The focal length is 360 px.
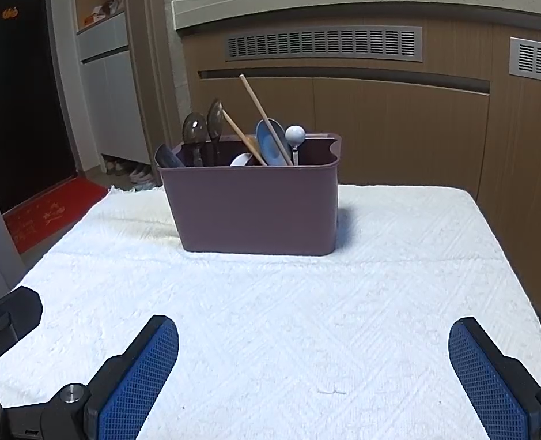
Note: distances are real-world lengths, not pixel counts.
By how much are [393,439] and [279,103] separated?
3.021 ft

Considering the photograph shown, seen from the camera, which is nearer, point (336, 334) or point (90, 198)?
point (336, 334)

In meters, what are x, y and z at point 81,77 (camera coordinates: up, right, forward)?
(0.944, -1.305, 2.022)

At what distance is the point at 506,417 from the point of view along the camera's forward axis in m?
0.061

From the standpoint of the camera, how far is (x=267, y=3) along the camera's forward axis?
0.813 meters

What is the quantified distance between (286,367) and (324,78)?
2.525ft

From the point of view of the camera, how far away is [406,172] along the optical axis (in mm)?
833

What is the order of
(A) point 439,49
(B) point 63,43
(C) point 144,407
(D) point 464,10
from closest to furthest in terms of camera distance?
1. (C) point 144,407
2. (D) point 464,10
3. (A) point 439,49
4. (B) point 63,43

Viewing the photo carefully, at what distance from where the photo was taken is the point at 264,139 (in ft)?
1.252

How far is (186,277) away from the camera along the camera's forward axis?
37.4 cm

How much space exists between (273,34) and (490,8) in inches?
22.36

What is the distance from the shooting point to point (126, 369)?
0.083 m

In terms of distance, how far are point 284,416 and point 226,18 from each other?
3.349 ft

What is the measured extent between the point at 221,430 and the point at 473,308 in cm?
23.8

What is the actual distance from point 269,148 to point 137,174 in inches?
73.20

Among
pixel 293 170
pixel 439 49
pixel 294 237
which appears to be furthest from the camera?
pixel 439 49

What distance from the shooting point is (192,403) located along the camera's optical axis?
0.782 feet

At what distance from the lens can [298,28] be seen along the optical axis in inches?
32.51

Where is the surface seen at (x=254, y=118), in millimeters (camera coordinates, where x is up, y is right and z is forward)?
(311, -52, 1063)

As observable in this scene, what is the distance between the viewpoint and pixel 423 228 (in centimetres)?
39.6

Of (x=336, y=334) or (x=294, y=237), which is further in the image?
(x=294, y=237)

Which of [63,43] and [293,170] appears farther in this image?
[63,43]

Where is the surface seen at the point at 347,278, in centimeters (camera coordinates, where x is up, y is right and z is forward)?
(-5.8, 7.5, 34.0)
